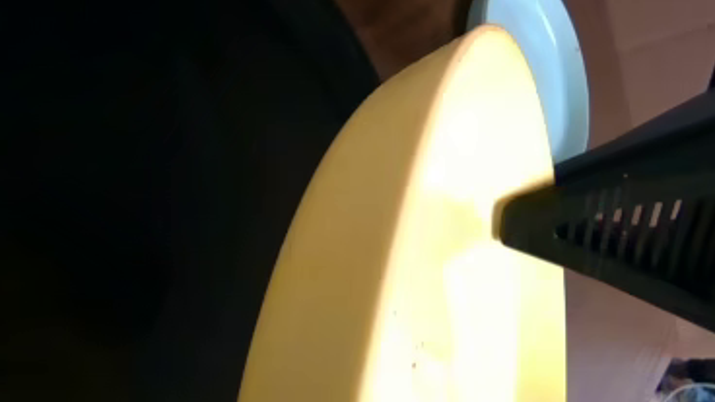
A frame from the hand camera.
What's the distance from my viewpoint to the plate seen at (414,335) in metres? Return JSON.
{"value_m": 0.161}
camera to the spot at pixel (587,72) distance pls
Use metres. Return JSON.
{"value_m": 0.739}
farther from camera: the spot at pixel (53,152) than the spot at pixel (152,113)? Return JSON.
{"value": false}
Please compare the spot at pixel (525,232) and the spot at pixel (238,113) and say which is nearer to the camera. Return JSON.
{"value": "spot at pixel (525,232)"}
What is the distance between the plate seen at (414,335) and the spot at pixel (238,113), measured point to point in metres? Return JSON.
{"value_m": 0.187}
Calculate the distance from the spot at pixel (587,72) to the spot at pixel (53,152). Use metres. Return JSON.
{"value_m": 0.633}
